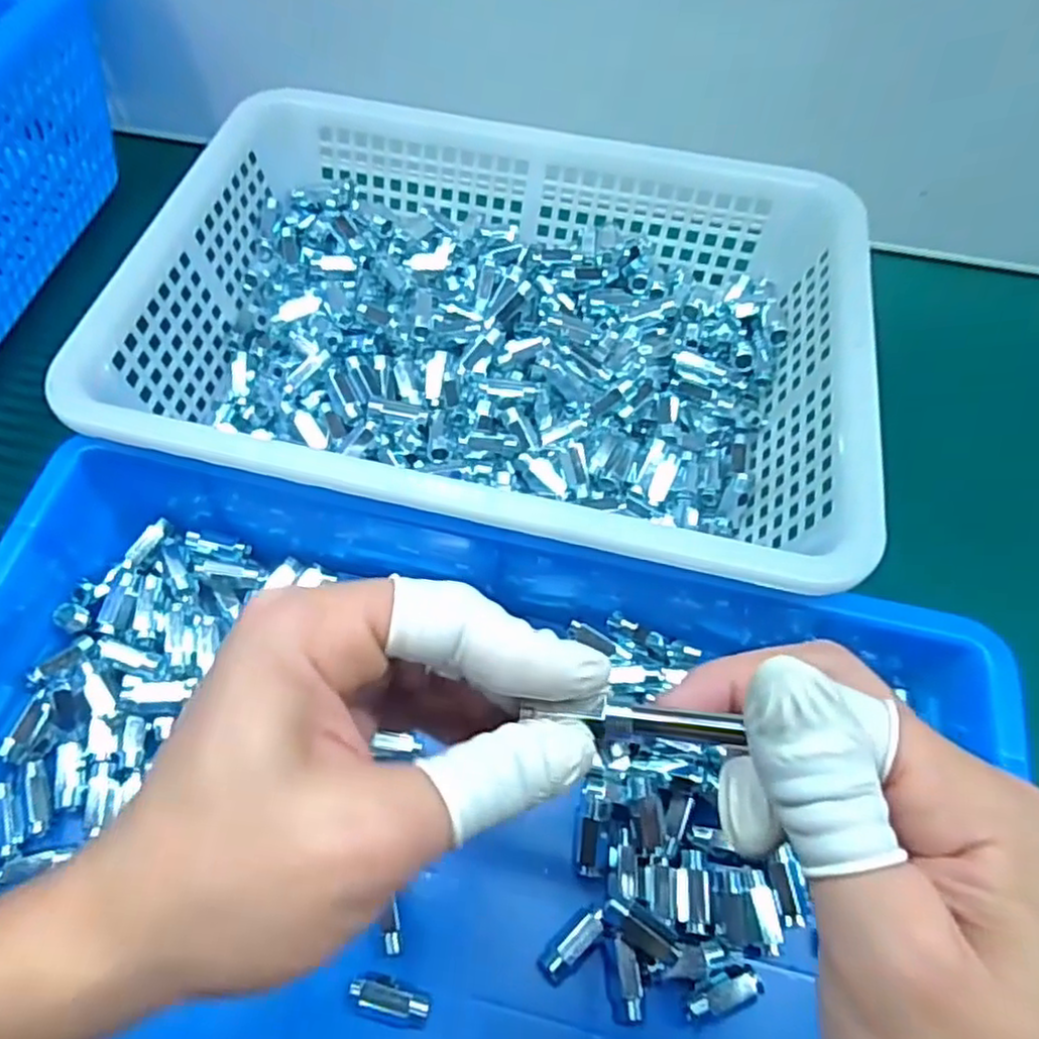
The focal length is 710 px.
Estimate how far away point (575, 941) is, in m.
0.25
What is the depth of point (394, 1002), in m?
0.24
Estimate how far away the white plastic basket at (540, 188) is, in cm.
33.7
